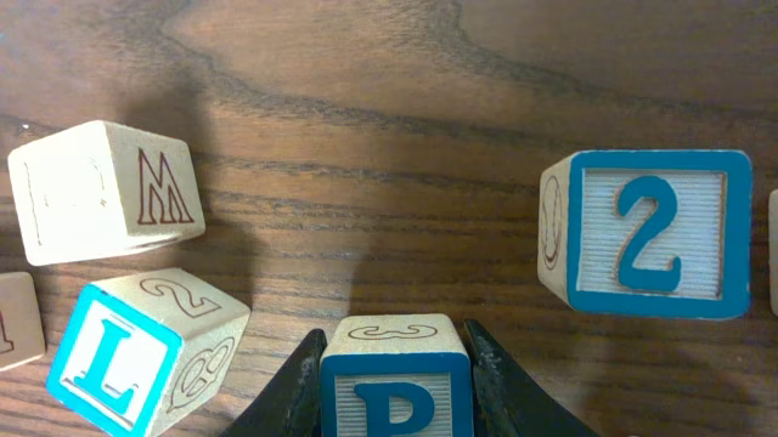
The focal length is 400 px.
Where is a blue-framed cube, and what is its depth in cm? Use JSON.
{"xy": [644, 211], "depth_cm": 7.0}
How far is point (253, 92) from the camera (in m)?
0.119
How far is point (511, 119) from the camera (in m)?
0.104
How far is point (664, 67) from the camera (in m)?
0.098
